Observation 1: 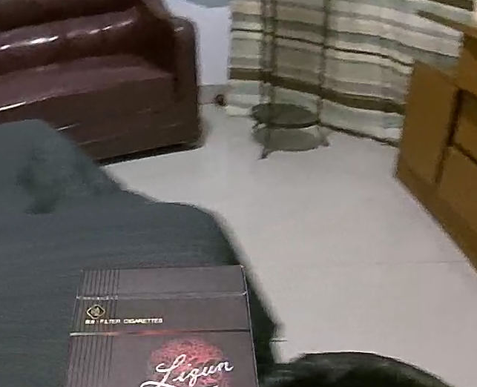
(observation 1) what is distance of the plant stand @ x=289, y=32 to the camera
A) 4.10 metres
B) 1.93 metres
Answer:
B
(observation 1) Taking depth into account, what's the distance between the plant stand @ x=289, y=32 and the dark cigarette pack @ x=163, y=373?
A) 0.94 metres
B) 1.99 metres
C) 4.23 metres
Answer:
B
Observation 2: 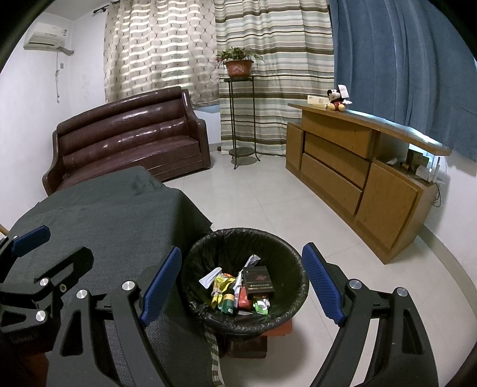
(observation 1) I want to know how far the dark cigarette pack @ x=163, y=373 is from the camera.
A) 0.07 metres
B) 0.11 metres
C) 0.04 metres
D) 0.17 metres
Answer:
B
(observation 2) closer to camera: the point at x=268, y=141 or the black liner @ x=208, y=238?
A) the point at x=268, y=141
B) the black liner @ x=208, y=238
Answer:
B
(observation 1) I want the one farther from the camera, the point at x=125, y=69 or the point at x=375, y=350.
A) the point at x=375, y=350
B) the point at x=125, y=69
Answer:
B
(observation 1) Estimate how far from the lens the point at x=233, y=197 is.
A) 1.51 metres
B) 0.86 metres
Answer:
A
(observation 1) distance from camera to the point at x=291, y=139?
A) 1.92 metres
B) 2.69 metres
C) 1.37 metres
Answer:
A
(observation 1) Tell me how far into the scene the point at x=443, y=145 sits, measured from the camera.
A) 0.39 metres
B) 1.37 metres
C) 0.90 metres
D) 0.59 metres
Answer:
B
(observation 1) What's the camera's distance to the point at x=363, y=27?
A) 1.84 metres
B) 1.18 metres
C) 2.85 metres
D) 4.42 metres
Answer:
A
